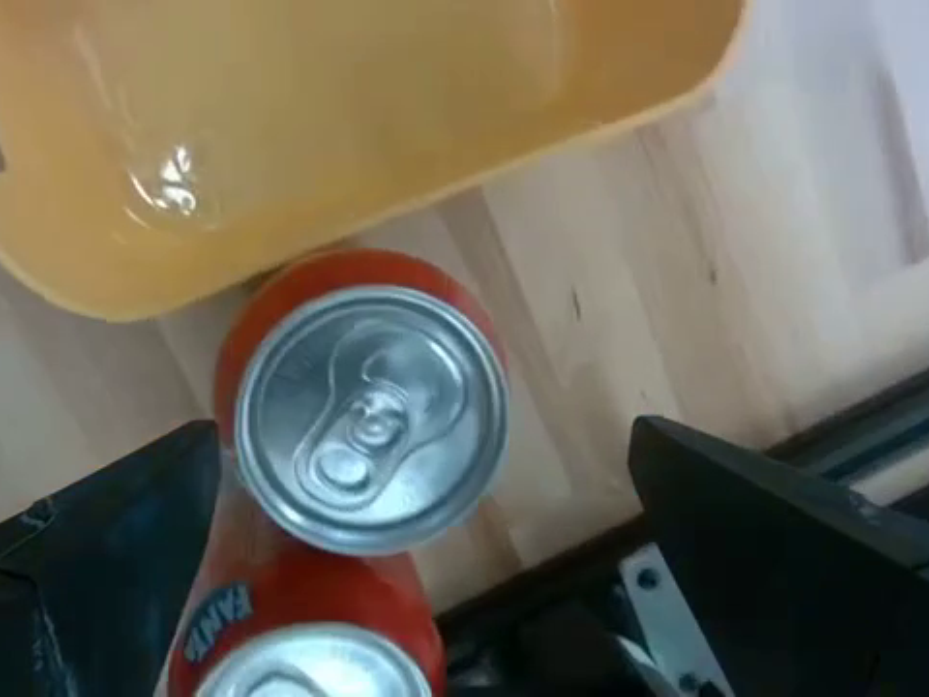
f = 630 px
<question>On which side, left or right, of the fingers is the silver soda can at (360,368)?</question>
<answer>Left</answer>
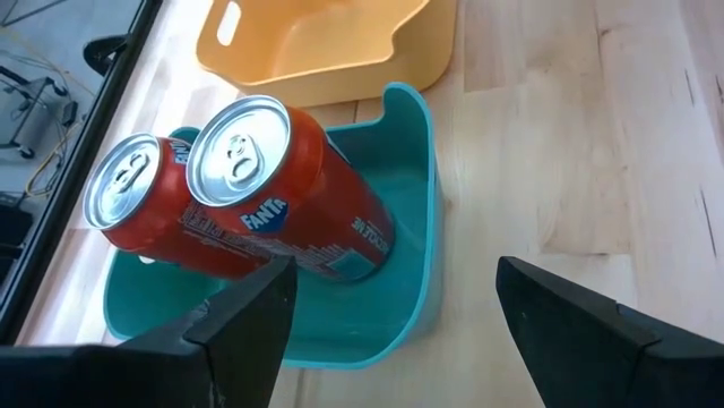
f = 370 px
<question>On which side, left or right, of the fingers is the red can at (277,186)?</question>
<answer>Left</answer>
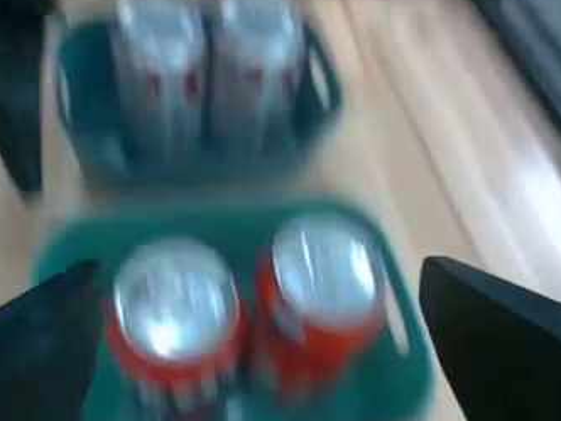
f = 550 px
<question>On which side, left or right, of the fingers is the silver soda can at (157,46)?</question>
<answer>Left</answer>
